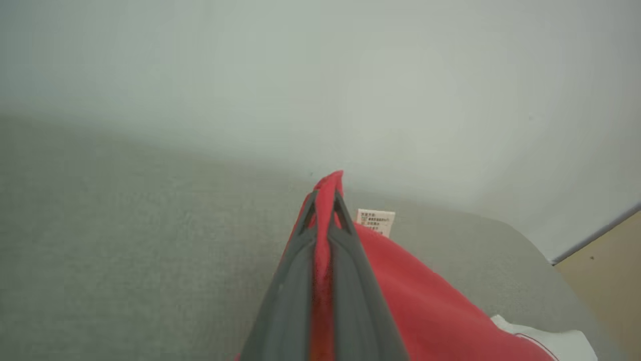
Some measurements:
- Is the camera more than 70 cm away from point (231, 101)? (Y/N)
- N
- Please report the distance between the lens and point (159, 97). Measure in centimetres.
- Seen from the camera, point (159, 97) lies at a depth of 38.9 cm.
- Where along the depth axis is point (538, 295), counting from the camera? Measure in centimetres.
- From where the picture was taken, point (538, 295) is about 40.8 cm away.
- Find the real distance, not the image one, between point (159, 97) and point (289, 167). Measure in centimetres.
- The vector from point (159, 97) to point (289, 167) has a length of 25.3 cm.
- Compute the depth of point (48, 272) in camera coordinates. Measure in centimetres.
- The camera's distance to point (48, 272) comes out to 15.5 cm.
- Estimate the camera's range to point (525, 172). Measure in centimetres.
- From the viewpoint of this photo, point (525, 172) is 63.2 cm away.
- I need to know which of point (289, 167) and point (158, 94) is farther from the camera.
- Comparing how far point (289, 167) and point (158, 94) are from the camera, the farther is point (289, 167).
